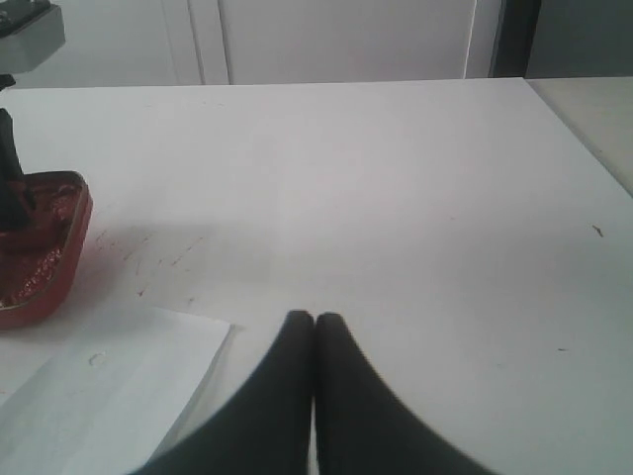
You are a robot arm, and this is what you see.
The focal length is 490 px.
how far from the paper at x=109, y=385 are the gripper tips right now
Measure in centimeters.
approximately 24.3 cm
What distance along the pointing axis separates the jaws from the ink tin at x=35, y=247 (centimeters)?
approximately 25.5 cm
what sideways move puts the gripper in line with the ink tin at x=35, y=247 (centimeters)?
left by 21.6 cm
